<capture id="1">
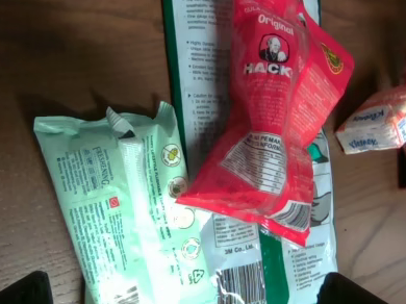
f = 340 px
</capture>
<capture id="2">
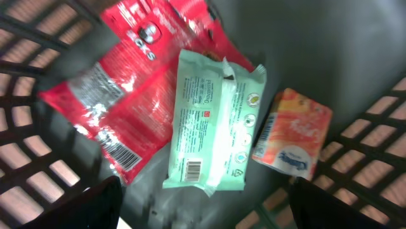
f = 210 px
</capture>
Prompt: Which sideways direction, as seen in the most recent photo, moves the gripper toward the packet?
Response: right

